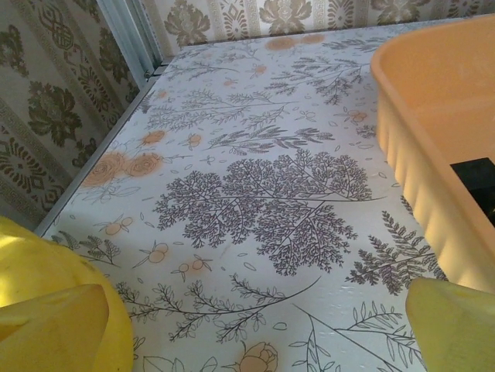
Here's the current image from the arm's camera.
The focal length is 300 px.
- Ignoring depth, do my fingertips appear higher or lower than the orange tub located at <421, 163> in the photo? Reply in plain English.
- In the photo, the fingertips appear lower than the orange tub located at <421, 163>.
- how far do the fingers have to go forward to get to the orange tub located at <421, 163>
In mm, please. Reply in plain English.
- The forward distance from the fingertips along the tool axis to the orange tub located at <421, 163> is 57 millimetres.
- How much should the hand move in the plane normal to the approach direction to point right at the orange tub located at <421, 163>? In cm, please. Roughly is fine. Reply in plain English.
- To line the gripper up with the orange tub located at <421, 163> in its own frame, it should move 8 centimetres to the right and 2 centimetres up.
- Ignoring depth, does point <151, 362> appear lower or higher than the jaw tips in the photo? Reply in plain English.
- In the photo, point <151, 362> appears lower than the jaw tips.
